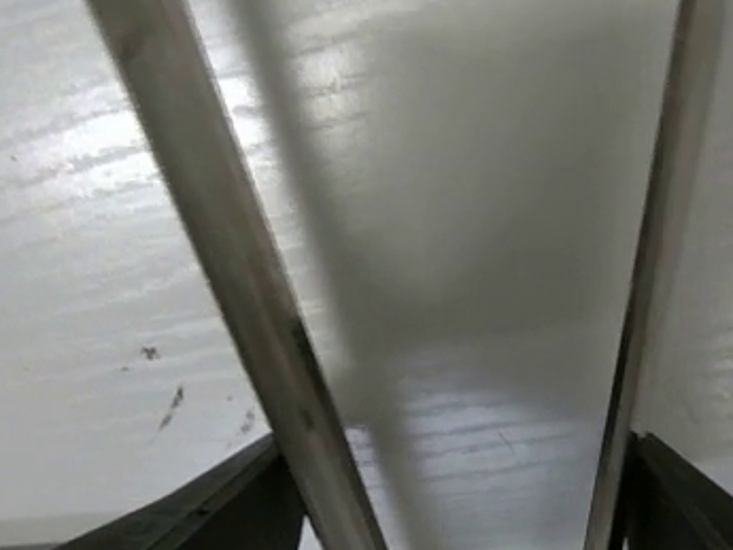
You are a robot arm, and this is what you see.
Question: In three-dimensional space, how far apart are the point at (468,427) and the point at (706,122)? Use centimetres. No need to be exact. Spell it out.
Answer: seven centimetres

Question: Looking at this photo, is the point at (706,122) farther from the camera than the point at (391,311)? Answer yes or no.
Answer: no

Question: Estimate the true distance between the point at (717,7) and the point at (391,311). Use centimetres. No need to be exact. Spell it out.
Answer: seven centimetres

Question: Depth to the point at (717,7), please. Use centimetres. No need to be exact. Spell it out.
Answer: eleven centimetres

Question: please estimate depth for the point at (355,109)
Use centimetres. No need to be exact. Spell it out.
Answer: thirteen centimetres

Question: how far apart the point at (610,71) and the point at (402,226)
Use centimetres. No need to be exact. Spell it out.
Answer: four centimetres

